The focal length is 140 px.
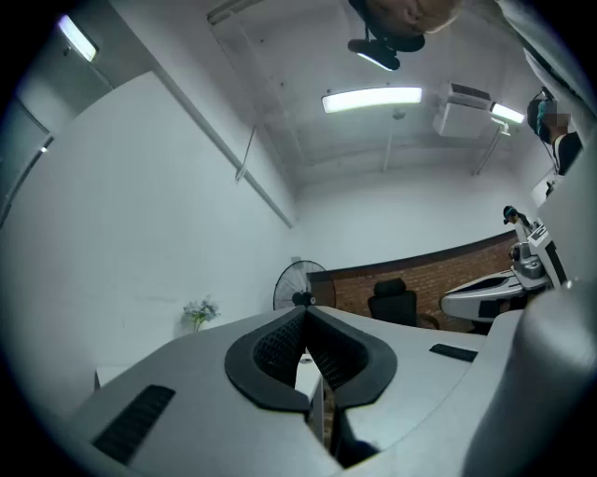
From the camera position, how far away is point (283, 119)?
66.46 inches

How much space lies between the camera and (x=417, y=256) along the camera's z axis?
1.775 metres

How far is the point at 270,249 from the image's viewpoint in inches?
61.44

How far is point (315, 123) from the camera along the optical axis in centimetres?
177.8

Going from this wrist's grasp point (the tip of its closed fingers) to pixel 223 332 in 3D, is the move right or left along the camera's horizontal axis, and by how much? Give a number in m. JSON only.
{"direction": "left", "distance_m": 0.049}

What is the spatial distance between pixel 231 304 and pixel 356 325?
103.0cm

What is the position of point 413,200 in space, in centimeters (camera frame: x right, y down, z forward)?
(194.2, -62.9, 205.1)

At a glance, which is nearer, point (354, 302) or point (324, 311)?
point (324, 311)

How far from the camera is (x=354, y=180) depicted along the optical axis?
2579 mm

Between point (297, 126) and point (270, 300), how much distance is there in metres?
2.382

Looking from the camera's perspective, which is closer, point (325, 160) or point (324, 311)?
point (324, 311)

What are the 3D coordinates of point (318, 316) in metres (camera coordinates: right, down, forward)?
(0.011, 0.053, 0.087)

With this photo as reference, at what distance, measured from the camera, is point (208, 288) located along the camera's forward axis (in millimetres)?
716

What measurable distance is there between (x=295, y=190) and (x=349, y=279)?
1.953m

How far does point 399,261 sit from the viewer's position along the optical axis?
1.917 m

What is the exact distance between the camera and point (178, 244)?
588 millimetres

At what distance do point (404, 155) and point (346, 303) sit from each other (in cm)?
285.5

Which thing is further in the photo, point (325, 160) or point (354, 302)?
point (325, 160)

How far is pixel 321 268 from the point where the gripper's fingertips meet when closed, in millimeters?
1524

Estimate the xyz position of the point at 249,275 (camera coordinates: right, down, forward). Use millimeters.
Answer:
(-442, 325, 1123)

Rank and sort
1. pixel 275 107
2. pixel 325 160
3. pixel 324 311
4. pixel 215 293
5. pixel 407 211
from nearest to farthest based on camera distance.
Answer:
pixel 324 311, pixel 215 293, pixel 275 107, pixel 407 211, pixel 325 160

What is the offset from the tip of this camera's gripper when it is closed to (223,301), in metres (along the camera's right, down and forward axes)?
(-0.517, 0.367, 0.689)

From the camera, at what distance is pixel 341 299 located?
202.9cm

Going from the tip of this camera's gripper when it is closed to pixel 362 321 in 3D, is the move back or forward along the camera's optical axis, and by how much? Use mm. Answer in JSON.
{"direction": "back", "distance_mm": 38}

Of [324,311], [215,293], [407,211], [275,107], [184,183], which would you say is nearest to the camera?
[324,311]

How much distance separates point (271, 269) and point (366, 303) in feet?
4.884

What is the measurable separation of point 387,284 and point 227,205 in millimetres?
1798
